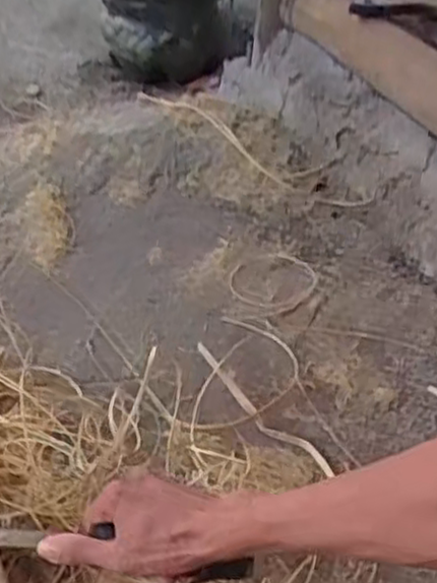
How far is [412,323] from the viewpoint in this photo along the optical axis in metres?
0.930

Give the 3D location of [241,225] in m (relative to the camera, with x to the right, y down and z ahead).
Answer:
(0.031, -0.082, 1.068)

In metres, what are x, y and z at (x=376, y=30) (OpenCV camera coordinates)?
(0.210, -0.335, 1.111)

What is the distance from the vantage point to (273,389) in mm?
830

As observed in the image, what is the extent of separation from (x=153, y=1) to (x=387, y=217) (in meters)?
0.622

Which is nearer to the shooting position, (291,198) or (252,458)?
(252,458)

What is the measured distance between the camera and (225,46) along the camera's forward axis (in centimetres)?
156.6

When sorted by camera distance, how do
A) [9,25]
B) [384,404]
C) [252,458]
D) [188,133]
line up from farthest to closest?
[9,25] > [188,133] > [384,404] > [252,458]

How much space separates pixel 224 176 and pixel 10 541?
708 millimetres

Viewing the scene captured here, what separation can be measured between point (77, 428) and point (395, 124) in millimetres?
636

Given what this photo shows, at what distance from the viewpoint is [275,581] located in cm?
62.2

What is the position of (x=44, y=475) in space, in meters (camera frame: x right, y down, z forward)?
(-0.150, 0.158, 0.653)

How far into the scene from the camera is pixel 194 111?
1.274 meters

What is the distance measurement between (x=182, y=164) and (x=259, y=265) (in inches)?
9.15

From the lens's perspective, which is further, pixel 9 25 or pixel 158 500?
pixel 9 25

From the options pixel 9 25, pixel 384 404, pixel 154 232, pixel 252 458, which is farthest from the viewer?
pixel 9 25

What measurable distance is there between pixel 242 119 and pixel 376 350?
0.510 m

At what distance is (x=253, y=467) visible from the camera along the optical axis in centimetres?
74.3

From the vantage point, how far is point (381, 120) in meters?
1.108

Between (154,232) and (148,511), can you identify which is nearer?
(148,511)

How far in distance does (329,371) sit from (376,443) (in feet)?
0.366

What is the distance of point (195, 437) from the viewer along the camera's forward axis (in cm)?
76.4

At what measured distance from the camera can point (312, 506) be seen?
0.450m
